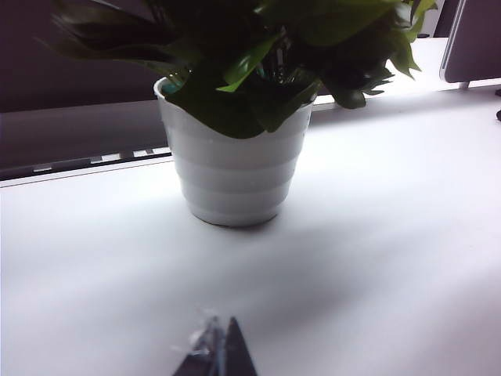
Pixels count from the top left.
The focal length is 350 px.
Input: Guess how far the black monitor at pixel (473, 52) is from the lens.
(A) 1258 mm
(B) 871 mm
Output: B
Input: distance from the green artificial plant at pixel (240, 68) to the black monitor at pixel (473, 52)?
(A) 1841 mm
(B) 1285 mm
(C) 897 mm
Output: C
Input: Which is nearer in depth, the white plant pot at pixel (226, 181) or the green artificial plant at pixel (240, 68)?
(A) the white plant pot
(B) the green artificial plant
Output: B
